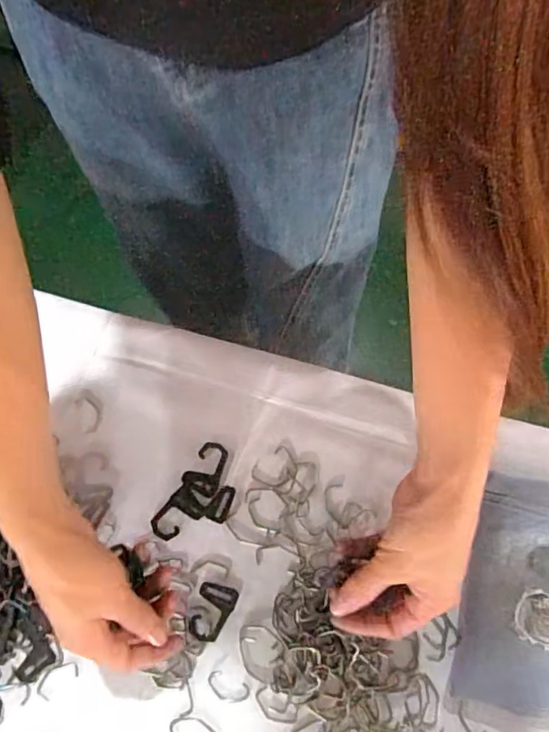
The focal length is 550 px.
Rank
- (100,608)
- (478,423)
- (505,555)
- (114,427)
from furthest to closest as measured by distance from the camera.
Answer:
(114,427) → (505,555) → (100,608) → (478,423)

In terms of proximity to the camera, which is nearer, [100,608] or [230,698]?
[100,608]

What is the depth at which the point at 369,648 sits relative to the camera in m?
0.384

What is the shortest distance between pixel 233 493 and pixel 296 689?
0.153 metres

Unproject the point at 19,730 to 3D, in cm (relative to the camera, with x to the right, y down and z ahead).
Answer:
(-18.9, 27.1, 39.0)

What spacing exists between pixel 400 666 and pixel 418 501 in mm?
157

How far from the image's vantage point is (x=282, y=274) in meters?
0.579

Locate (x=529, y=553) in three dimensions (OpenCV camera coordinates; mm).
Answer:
(185, 138, 379)

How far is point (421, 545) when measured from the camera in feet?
1.001

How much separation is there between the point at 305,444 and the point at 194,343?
133 millimetres

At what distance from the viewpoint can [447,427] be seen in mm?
307

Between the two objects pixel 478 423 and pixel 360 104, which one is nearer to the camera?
pixel 478 423

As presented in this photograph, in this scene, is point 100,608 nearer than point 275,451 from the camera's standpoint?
Yes

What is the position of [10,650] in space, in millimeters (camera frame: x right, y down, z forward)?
(-199, 217, 405)

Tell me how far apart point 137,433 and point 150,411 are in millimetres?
21

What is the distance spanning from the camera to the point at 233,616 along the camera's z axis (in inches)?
15.94

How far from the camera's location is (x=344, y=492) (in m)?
0.431

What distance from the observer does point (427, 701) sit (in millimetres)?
374

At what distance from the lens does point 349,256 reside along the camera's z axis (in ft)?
1.758

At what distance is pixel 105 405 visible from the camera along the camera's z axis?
0.471 m

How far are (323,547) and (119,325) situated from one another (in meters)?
0.259

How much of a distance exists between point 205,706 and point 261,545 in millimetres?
122

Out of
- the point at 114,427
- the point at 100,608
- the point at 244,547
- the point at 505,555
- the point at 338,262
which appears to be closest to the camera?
the point at 100,608
